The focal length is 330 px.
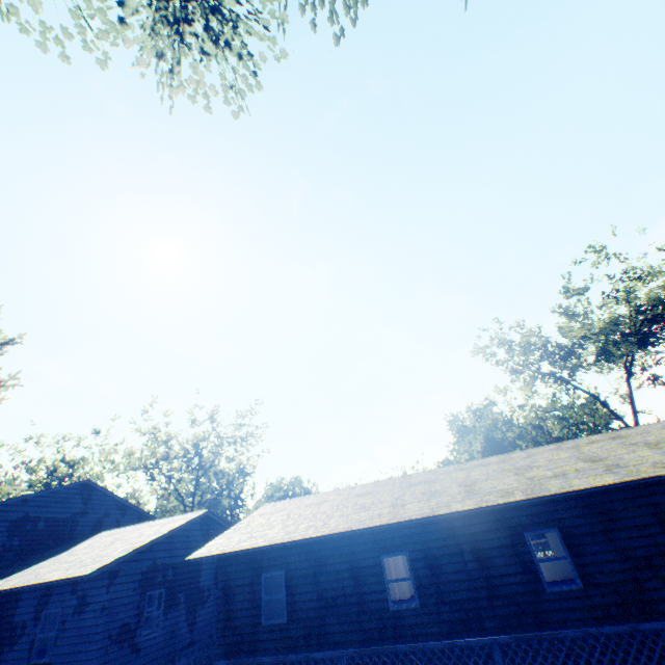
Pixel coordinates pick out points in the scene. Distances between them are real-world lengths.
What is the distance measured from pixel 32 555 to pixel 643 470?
94.3ft

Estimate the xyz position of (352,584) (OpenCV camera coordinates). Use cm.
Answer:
(74, 921, 1216)

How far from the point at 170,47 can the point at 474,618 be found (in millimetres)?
23254

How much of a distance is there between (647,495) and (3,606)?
25.1 metres

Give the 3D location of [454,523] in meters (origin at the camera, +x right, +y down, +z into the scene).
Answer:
(4.38, 6.84, 11.92)

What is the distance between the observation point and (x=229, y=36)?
44.6 ft

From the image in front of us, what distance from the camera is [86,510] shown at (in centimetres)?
2239

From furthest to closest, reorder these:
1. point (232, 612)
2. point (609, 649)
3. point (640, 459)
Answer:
1. point (232, 612)
2. point (640, 459)
3. point (609, 649)

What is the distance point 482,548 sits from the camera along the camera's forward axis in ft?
37.1

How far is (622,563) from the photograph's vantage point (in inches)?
392

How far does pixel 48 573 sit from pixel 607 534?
20682 millimetres

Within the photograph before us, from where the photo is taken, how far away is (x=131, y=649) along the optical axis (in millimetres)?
13062

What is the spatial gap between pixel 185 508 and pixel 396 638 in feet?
127

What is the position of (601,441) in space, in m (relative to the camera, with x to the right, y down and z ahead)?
(11.70, 4.73, 14.48)

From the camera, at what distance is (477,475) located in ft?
46.8

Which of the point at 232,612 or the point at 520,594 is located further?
the point at 232,612

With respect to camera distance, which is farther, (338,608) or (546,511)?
(338,608)

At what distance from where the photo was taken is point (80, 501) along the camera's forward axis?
2220 centimetres

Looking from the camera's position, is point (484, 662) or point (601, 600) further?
point (484, 662)

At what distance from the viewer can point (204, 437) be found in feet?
129

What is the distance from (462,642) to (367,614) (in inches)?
123

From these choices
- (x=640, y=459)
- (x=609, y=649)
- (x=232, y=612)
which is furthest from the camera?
(x=232, y=612)

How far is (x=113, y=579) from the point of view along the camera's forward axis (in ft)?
43.5
